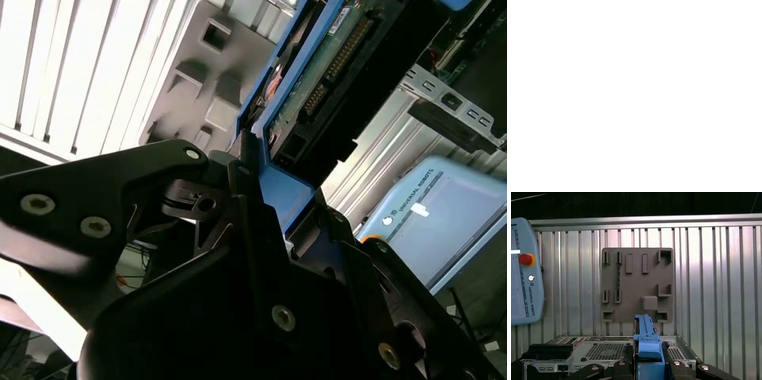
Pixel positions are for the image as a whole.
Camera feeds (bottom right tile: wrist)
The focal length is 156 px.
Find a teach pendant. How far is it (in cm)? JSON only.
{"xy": [522, 270], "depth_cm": 42.1}
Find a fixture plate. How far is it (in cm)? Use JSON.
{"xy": [636, 284], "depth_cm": 44.4}
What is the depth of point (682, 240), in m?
0.454
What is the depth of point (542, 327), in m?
0.460
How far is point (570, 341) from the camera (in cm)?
40.3
